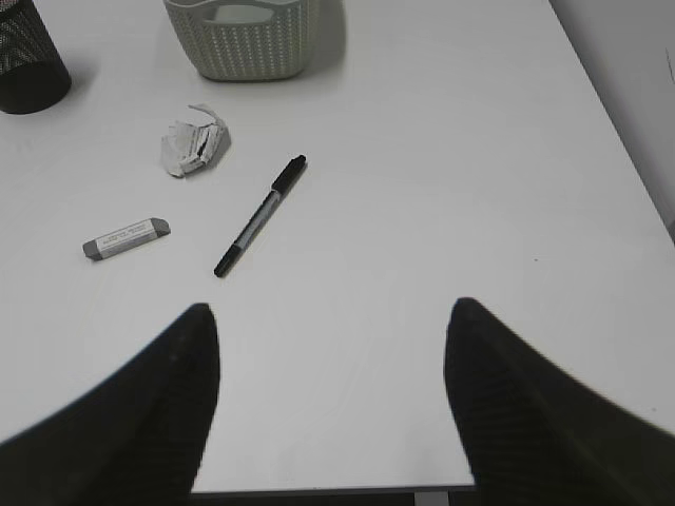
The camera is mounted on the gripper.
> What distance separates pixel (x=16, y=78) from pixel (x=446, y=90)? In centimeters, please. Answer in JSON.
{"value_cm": 41.6}
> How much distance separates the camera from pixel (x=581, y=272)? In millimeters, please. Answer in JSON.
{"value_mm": 391}
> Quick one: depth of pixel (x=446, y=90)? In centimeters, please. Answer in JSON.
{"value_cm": 52.6}
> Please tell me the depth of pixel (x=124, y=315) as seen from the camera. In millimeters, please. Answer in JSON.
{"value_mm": 379}
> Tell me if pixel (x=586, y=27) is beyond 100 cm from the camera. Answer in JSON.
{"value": false}
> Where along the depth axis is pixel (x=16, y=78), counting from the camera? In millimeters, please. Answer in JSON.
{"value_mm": 494}
